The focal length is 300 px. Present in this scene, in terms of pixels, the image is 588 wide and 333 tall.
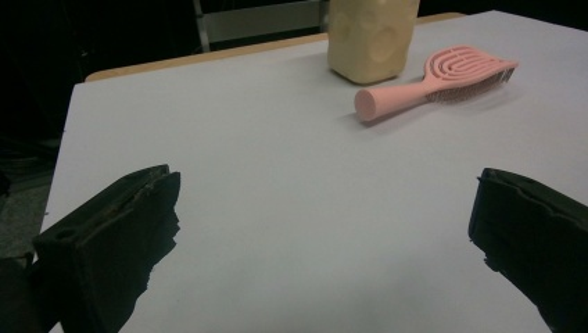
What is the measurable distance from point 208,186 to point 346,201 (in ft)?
0.36

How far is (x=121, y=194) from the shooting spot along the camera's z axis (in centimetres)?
6.9

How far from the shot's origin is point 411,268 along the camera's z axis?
183 mm

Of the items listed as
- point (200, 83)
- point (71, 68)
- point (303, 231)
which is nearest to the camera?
point (303, 231)

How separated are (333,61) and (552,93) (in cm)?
26.3

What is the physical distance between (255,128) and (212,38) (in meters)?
1.61

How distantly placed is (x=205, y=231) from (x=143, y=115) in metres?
0.19

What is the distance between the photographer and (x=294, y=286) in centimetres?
17.5

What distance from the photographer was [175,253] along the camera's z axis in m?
0.19

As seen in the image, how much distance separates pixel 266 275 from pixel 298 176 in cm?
9.0

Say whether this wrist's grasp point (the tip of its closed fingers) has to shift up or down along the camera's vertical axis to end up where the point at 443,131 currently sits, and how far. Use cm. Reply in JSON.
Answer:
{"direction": "up", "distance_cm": 4.3}

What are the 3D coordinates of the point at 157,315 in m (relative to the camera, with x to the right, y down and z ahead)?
(-0.075, 0.081, 0.164)

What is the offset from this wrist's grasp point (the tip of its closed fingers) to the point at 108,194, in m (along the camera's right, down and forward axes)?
(-0.053, -0.001, -0.044)

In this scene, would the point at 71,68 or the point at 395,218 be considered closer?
the point at 395,218

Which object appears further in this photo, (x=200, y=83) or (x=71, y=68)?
(x=71, y=68)

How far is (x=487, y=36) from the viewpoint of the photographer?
518 millimetres

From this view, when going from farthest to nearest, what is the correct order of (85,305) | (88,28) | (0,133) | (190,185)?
(88,28), (0,133), (190,185), (85,305)

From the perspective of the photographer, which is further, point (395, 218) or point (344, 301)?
point (395, 218)

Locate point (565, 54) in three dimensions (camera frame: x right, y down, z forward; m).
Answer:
(0.403, -0.167, 0.445)

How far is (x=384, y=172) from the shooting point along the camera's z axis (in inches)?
9.85

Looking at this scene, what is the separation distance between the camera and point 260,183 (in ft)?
0.80

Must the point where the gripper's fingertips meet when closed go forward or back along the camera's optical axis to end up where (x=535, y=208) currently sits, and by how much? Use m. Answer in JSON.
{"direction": "back", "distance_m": 0.046}

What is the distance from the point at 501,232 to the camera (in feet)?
0.25

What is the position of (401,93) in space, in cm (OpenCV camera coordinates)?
(10.7, -7.3, 30.0)

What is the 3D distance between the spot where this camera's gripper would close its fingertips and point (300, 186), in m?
0.13

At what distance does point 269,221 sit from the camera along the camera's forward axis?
8.38 inches

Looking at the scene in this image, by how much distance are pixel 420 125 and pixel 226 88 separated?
9.14 inches
